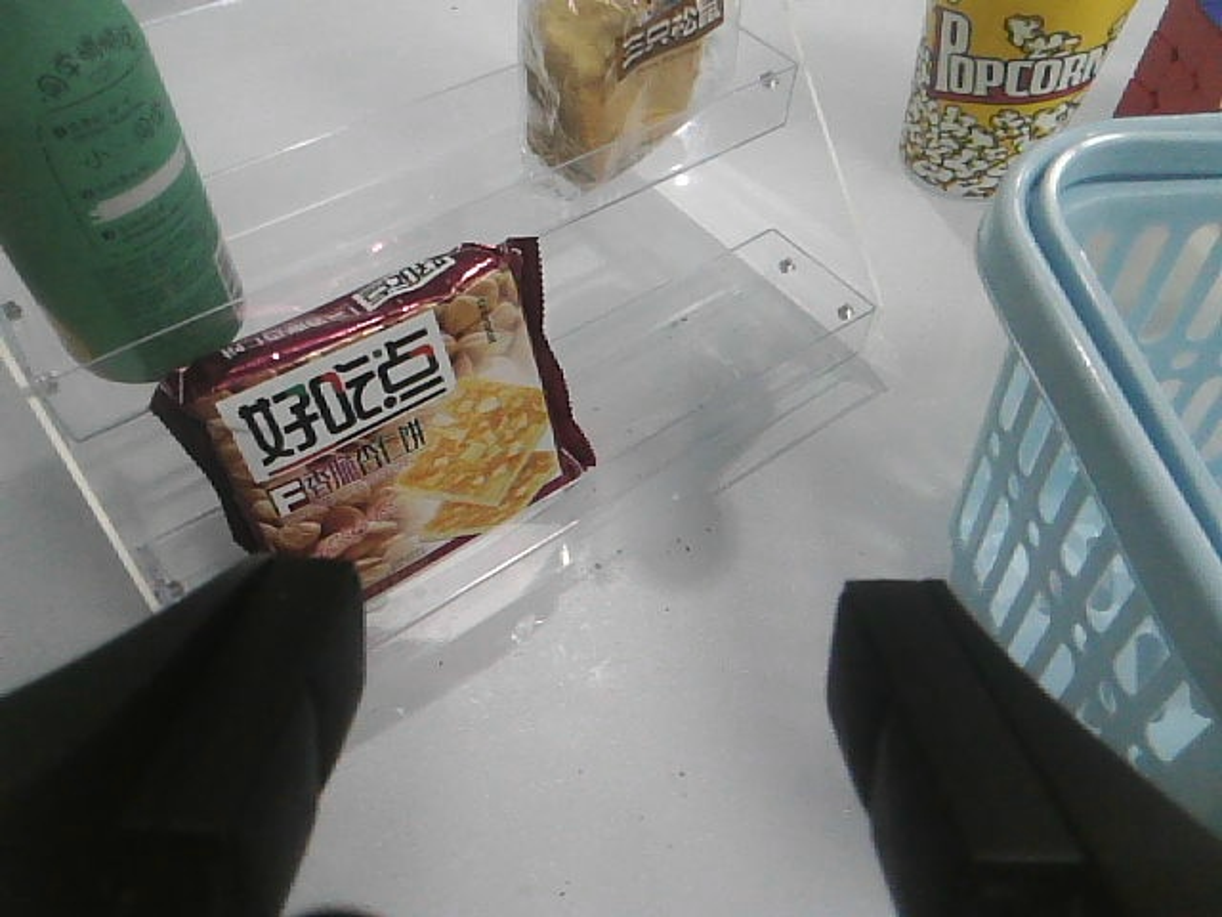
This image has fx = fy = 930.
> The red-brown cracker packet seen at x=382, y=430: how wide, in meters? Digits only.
0.138
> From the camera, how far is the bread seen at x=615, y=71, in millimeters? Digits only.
375
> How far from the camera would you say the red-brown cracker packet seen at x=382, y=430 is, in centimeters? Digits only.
34.4
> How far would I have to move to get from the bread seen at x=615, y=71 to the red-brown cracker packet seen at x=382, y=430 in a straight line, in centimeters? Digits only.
16.9
